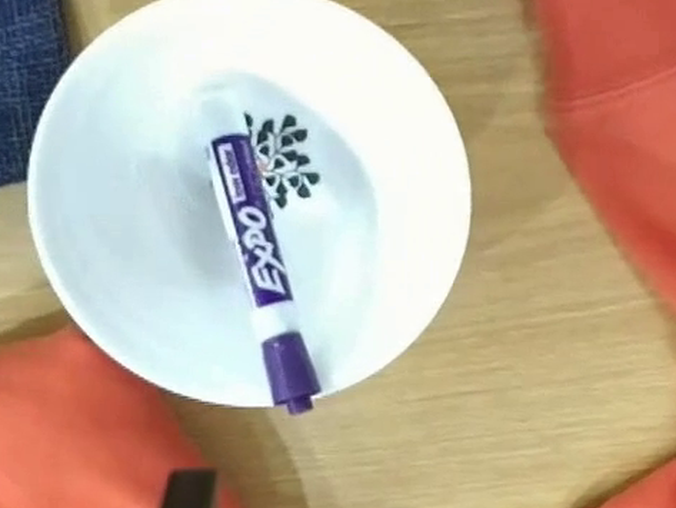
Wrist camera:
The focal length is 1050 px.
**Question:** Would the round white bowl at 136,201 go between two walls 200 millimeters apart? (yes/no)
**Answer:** Yes

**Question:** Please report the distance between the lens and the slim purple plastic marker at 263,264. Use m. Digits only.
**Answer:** 0.376

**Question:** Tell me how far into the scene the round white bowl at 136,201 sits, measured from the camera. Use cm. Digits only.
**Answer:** 40.1

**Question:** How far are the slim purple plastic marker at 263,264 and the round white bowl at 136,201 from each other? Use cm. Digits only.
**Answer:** 6.2

